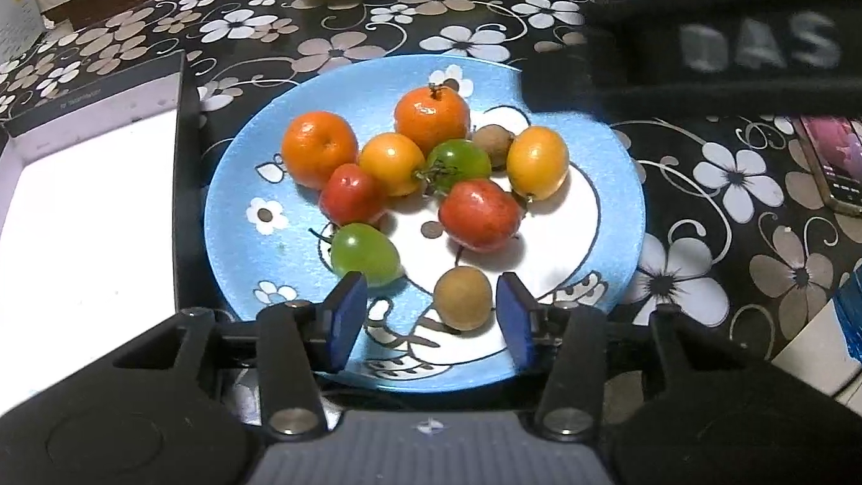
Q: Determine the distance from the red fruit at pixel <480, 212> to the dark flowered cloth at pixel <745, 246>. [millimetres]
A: Close to 160 millimetres.
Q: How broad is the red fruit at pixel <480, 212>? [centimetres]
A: Probably around 3.3 centimetres.
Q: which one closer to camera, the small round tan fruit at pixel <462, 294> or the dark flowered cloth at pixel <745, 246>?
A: The nearer one is the small round tan fruit.
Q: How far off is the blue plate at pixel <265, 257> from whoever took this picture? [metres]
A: Looks like 0.201 metres.
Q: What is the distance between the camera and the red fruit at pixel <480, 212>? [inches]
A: 7.6 inches from the camera.
